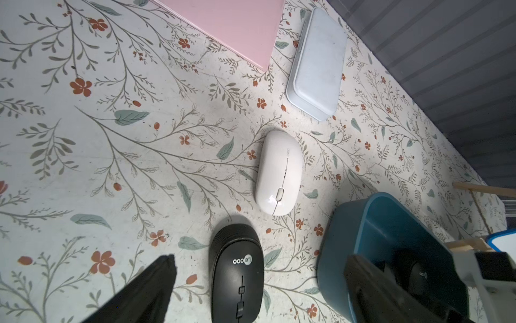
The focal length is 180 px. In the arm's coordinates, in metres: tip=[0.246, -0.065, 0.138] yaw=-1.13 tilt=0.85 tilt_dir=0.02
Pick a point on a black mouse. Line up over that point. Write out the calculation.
Black mouse: pixel (235, 263)
Where the gripper would land: (212, 240)
Gap right in the picture ≈ 0.021 m
Gap up in the picture ≈ -0.019 m
Picture right, in the arm's axes = (cos(yaw), sin(yaw)) = (cos(-1.13), sin(-1.13)) = (0.427, -0.904)
Picture up, in the arm's axes = (-sin(yaw), cos(yaw)) = (0.904, 0.427)
Move = gap right × picture right + gap up × picture up = 0.021 × (0.427, -0.904) + (-0.019) × (0.904, 0.427) = (-0.008, -0.027) m
Goal = tip + move = (0.246, -0.065) + (-0.008, -0.027) = (0.238, -0.092) m
Length of the move = √((-0.008)² + (-0.027)²) = 0.028 m
Lined up before the move (within 0.02 m)? 0.028 ≥ 0.02, so no
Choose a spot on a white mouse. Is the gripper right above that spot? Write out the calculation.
White mouse: pixel (280, 172)
Where the gripper would land: (212, 240)
Gap right in the picture ≈ 0.076 m
Gap up in the picture ≈ 0.074 m
Picture right, in the arm's axes = (cos(yaw), sin(yaw)) = (cos(-1.13), sin(-1.13)) = (0.427, -0.904)
Picture up, in the arm's axes = (-sin(yaw), cos(yaw)) = (0.904, 0.427)
Move = gap right × picture right + gap up × picture up = 0.076 × (0.427, -0.904) + 0.074 × (0.904, 0.427) = (0.099, -0.037) m
Goal = tip + move = (0.246, -0.065) + (0.099, -0.037) = (0.345, -0.102) m
Length of the move = √(0.099² + (-0.037)²) = 0.106 m
Lined up (within 0.02 m)? 0.106 ≥ 0.02, so no
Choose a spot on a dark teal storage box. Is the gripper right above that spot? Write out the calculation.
Dark teal storage box: pixel (373, 227)
Where the gripper would land: (212, 240)
Gap right in the picture ≈ 0.278 m
Gap up in the picture ≈ 0.007 m
Picture right, in the arm's axes = (cos(yaw), sin(yaw)) = (cos(-1.13), sin(-1.13)) = (0.427, -0.904)
Picture up, in the arm's axes = (-sin(yaw), cos(yaw)) = (0.904, 0.427)
Move = gap right × picture right + gap up × picture up = 0.278 × (0.427, -0.904) + 0.007 × (0.904, 0.427) = (0.125, -0.248) m
Goal = tip + move = (0.246, -0.065) + (0.125, -0.248) = (0.371, -0.313) m
Length of the move = √(0.125² + (-0.248)²) = 0.278 m
Lined up (within 0.02 m)? 0.278 ≥ 0.02, so no
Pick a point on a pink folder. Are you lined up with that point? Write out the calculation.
Pink folder: pixel (240, 24)
Where the gripper would land: (212, 240)
Gap right in the picture ≈ 0.023 m
Gap up in the picture ≈ 0.295 m
Picture right, in the arm's axes = (cos(yaw), sin(yaw)) = (cos(-1.13), sin(-1.13)) = (0.427, -0.904)
Picture up, in the arm's axes = (-sin(yaw), cos(yaw)) = (0.904, 0.427)
Move = gap right × picture right + gap up × picture up = 0.023 × (0.427, -0.904) + 0.295 × (0.904, 0.427) = (0.277, 0.105) m
Goal = tip + move = (0.246, -0.065) + (0.277, 0.105) = (0.523, 0.040) m
Length of the move = √(0.277² + 0.105²) = 0.296 m
Lined up (within 0.02 m)? 0.296 ≥ 0.02, so no
